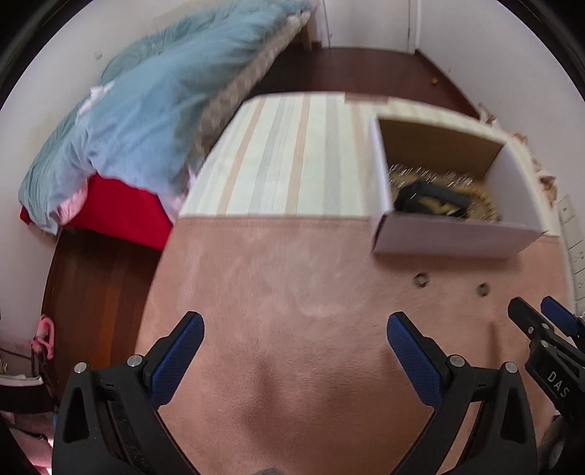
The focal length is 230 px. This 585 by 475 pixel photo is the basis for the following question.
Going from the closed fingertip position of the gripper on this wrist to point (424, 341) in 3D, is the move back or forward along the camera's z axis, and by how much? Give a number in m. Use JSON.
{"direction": "back", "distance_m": 0.053}

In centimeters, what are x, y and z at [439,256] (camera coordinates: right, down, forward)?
(14.1, 0.8, 18.5)

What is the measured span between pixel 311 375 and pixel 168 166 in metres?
0.331

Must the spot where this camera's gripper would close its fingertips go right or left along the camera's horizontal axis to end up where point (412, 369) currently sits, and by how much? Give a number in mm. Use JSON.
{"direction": "right", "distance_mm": 51}

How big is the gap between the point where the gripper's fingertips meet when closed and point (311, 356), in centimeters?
7.1

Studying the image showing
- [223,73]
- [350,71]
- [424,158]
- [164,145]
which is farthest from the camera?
[350,71]

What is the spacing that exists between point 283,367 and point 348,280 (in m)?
0.095

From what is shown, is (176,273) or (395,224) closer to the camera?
(395,224)

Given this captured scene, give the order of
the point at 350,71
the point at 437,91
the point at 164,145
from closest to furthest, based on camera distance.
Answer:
the point at 164,145 < the point at 437,91 < the point at 350,71

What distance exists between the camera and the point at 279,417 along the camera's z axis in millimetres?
151

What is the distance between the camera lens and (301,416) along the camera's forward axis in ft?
0.489

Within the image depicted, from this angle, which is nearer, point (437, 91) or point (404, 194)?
point (404, 194)

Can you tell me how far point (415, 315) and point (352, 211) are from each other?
119 millimetres

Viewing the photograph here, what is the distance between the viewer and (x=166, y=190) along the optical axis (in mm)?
311

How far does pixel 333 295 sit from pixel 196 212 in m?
0.186

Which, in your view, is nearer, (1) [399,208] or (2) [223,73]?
(1) [399,208]

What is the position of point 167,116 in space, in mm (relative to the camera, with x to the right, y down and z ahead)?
(-188, -195, 253)

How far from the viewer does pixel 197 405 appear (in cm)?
16.1

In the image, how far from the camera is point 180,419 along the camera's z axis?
6.07 inches

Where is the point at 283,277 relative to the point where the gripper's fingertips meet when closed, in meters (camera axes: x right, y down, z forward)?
(-0.009, -0.007, 0.073)

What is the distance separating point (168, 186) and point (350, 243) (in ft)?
0.944

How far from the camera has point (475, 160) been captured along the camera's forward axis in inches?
7.42

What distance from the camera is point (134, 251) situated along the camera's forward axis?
79.9cm

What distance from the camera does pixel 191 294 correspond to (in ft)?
0.689

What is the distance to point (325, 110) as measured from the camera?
0.983 ft

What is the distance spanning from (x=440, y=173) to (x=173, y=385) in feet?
1.012

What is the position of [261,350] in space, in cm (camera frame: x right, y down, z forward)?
(-2.8, 8.9, 17.9)
